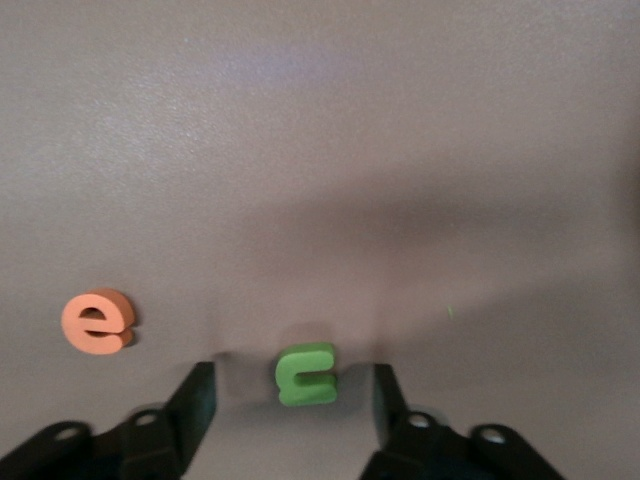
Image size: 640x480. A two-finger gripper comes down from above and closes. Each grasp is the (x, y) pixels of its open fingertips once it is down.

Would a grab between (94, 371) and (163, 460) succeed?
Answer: No

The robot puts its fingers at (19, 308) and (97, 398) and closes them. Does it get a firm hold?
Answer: No

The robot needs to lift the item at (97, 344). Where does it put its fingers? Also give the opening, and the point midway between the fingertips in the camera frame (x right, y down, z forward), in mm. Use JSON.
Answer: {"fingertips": [[65, 270], [139, 367]], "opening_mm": 49, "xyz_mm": [-90, 32, 157]}

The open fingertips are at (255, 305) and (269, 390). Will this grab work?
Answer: No

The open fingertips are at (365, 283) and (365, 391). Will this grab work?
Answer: No

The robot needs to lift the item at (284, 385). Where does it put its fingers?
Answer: [[249, 373], [361, 368]]

